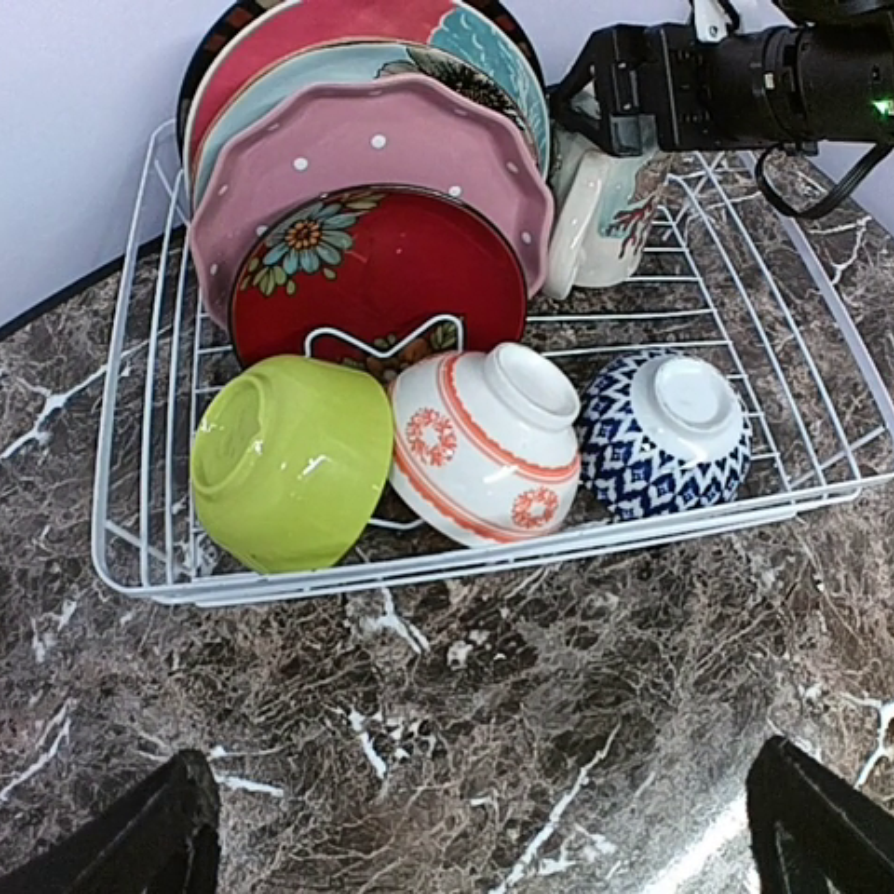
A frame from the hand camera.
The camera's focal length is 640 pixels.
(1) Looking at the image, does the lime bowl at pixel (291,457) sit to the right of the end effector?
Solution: no
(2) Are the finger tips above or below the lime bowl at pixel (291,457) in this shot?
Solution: The finger tips appear below the lime bowl at pixel (291,457) in the shot.
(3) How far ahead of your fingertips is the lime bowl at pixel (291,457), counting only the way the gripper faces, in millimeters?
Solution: The lime bowl at pixel (291,457): 169 mm.
